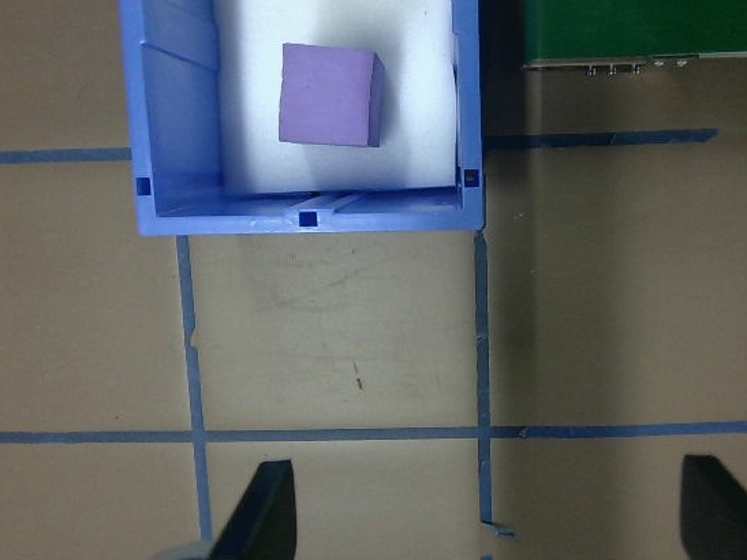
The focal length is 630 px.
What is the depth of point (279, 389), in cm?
53.5
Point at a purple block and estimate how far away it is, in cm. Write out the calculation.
Location: (331, 94)
Opposite edges: (327, 146), (334, 46)
Apparent size = √((334 - 327)² + (146 - 46)²) = 100 px
Real size ≈ 6.3 cm
Distance from the camera = focal length · real size / apparent size = 630 · 6.3 / 100 = 39.7 cm
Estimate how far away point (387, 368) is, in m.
0.526
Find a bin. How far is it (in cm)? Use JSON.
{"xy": [170, 53], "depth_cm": 39.4}
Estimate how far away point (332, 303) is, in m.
0.521
